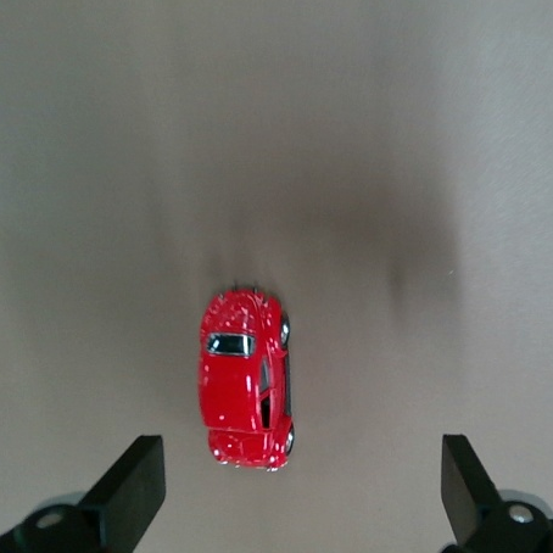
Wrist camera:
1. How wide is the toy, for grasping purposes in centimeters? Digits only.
4.1
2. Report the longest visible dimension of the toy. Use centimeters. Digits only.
8.0
